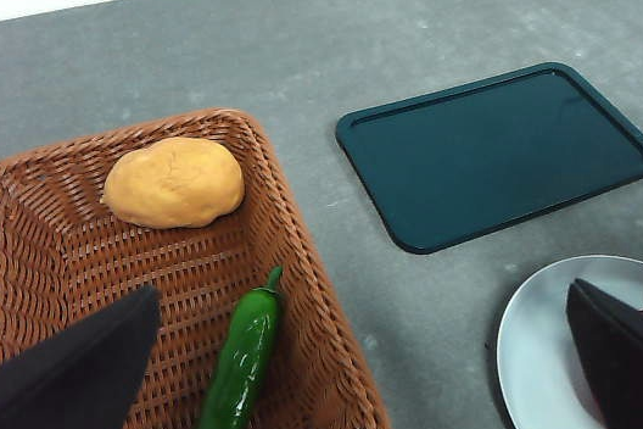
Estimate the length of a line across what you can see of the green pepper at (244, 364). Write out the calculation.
Physical span ≈ 2.9 cm
Opposite edges: (218, 356), (264, 371)
Apparent span = √((264 - 218)² + (371 - 356)²) = 48 px
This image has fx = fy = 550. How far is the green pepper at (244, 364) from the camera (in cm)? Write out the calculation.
Distance from the camera = focal length × physical span / apparent span = 550 × 2.9 / 48 = 33.2 cm
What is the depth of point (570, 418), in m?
0.354
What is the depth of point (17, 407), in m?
0.079
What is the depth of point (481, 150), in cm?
51.6
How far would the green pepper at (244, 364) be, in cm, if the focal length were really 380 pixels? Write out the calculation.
Distance from the camera = focal length × physical span / apparent span = 380 × 2.9 / 48 = 23.0 cm
